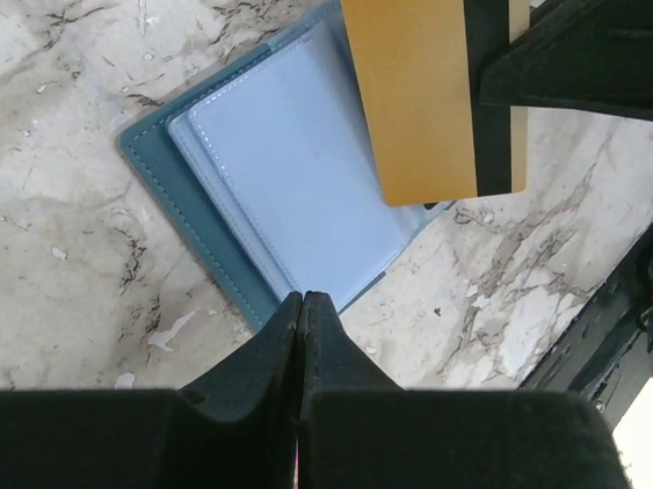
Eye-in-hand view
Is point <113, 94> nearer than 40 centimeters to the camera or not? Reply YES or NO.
YES
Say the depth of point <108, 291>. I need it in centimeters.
15.9
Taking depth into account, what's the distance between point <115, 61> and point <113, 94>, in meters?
0.009
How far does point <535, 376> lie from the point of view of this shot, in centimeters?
30.8
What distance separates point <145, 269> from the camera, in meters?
0.164
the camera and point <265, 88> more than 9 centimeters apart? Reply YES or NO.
YES
